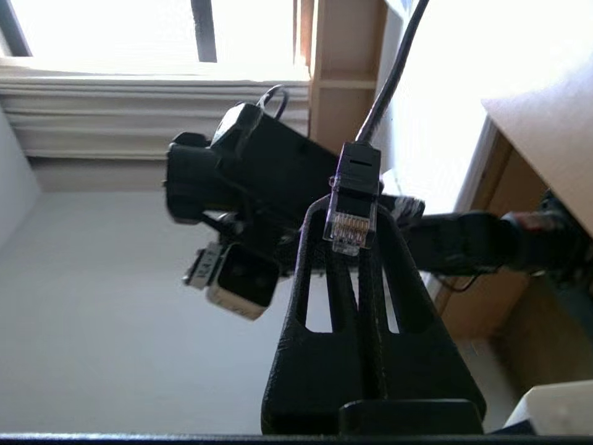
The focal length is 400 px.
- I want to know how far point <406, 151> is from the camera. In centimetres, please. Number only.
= 179.3
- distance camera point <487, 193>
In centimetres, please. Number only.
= 125.4
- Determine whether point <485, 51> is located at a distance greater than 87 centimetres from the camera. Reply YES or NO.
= NO
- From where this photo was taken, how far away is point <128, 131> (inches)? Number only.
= 97.4
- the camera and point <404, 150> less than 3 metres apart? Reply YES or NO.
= YES
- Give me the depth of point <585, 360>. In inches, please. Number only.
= 51.8
